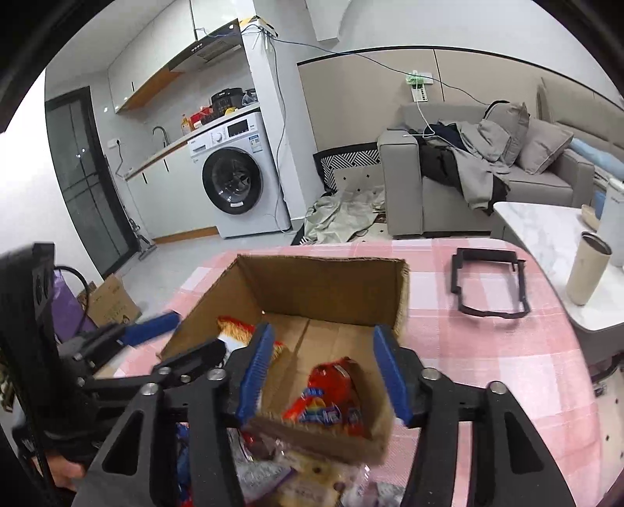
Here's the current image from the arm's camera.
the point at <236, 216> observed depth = 1.81 metres
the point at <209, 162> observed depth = 1.51 metres
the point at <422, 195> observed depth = 1.17 metres
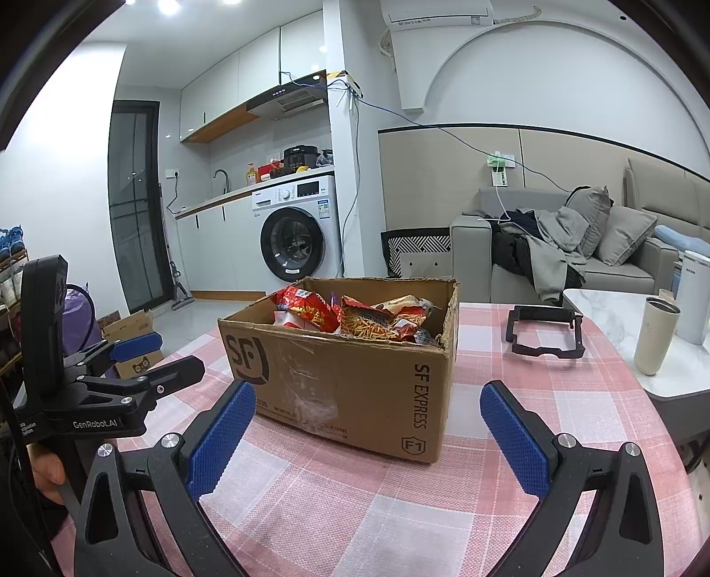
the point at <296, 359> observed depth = 0.21 metres
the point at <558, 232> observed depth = 1.18 metres
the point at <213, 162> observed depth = 2.60 metres
